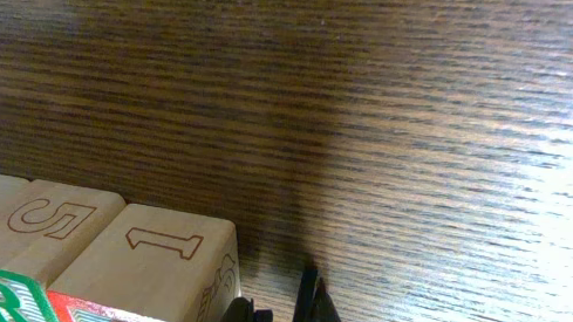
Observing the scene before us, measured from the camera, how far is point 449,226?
7.8 centimetres

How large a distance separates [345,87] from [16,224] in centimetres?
8.0

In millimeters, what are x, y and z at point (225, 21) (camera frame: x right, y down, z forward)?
(-11, -25, 68)

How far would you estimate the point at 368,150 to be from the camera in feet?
0.243

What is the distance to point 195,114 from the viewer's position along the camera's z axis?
0.260ft

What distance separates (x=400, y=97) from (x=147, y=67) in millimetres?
49

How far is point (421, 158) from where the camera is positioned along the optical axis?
7.2 centimetres

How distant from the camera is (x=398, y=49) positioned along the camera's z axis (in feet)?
0.210

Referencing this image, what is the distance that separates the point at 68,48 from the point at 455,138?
0.079 meters

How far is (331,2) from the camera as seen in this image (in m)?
0.063

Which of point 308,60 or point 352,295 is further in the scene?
point 352,295

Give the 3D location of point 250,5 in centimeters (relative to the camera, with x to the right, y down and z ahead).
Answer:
(-0.6, -2.7, 6.6)

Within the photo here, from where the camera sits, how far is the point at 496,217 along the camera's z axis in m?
0.075

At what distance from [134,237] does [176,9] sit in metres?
0.050

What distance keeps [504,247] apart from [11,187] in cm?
12.0

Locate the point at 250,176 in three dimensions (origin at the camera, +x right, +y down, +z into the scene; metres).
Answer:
(-0.008, 0.003, 0.083)

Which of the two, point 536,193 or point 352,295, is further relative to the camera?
point 352,295

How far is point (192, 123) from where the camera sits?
3.15 inches

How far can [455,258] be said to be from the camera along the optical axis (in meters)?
0.082
